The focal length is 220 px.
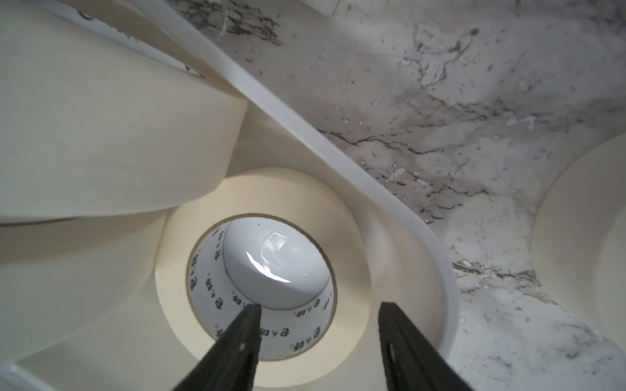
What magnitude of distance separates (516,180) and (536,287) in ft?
0.233

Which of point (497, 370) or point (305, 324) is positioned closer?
point (305, 324)

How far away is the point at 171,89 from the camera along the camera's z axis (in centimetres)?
6.2

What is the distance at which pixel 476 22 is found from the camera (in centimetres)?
11.7

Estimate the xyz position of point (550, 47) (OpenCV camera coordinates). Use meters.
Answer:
(0.127, -0.074, 0.117)

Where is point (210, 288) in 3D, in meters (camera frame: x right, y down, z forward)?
(-0.064, 0.054, 0.136)

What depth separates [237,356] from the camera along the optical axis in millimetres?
70

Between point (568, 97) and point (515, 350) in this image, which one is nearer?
point (568, 97)

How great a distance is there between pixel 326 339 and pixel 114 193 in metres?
0.112

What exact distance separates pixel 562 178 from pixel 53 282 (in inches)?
9.45

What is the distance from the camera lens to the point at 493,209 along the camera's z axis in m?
0.137

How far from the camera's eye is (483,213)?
0.138 metres

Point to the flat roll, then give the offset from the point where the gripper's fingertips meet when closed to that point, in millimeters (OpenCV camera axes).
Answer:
(263, 193), offset (-25, -51, 13)

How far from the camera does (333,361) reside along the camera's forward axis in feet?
0.397

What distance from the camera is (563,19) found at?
114 millimetres

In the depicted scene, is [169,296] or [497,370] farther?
[497,370]

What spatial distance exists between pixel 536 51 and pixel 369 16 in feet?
0.300

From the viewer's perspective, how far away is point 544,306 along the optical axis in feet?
0.483
